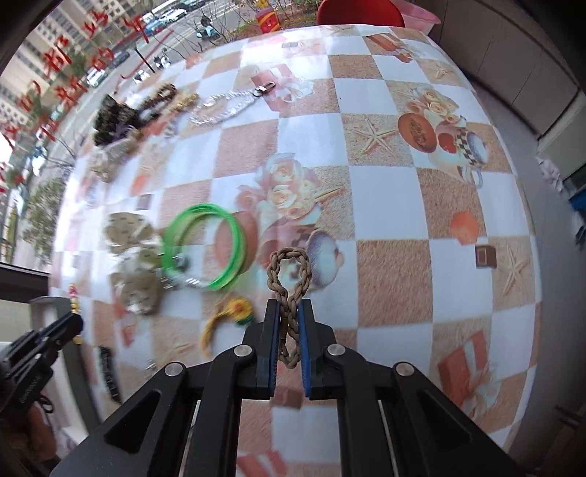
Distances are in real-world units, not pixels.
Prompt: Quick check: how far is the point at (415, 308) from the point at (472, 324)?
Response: 5.4 cm

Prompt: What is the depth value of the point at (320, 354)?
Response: 7.7 cm

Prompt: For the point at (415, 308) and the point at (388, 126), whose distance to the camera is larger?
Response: The point at (388, 126)

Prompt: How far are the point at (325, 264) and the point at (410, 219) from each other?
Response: 7.1 cm

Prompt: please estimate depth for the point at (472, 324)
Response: 11.9 cm

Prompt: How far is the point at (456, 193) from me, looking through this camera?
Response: 13.9 cm

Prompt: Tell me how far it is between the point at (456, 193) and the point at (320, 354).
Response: 16.1 cm

